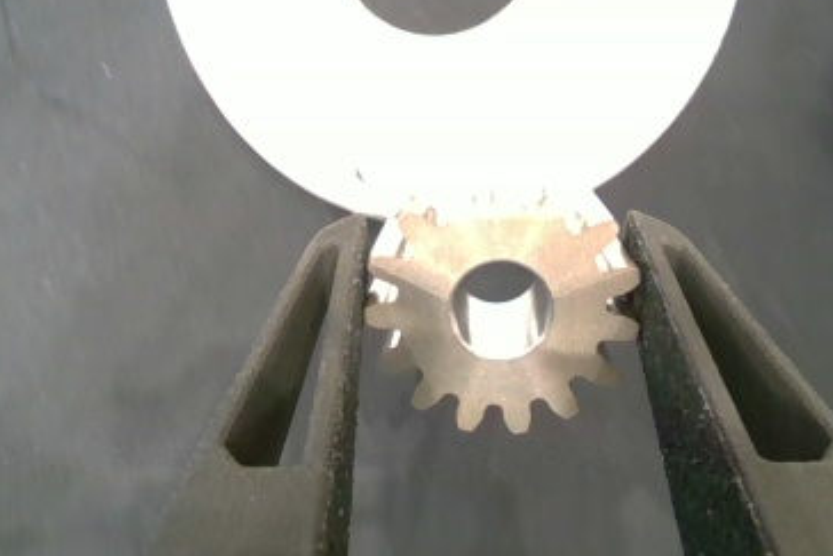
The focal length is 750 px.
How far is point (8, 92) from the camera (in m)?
0.195
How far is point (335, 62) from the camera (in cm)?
18.1
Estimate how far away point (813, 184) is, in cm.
18.5
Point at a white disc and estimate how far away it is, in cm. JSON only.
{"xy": [392, 113], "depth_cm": 18.3}
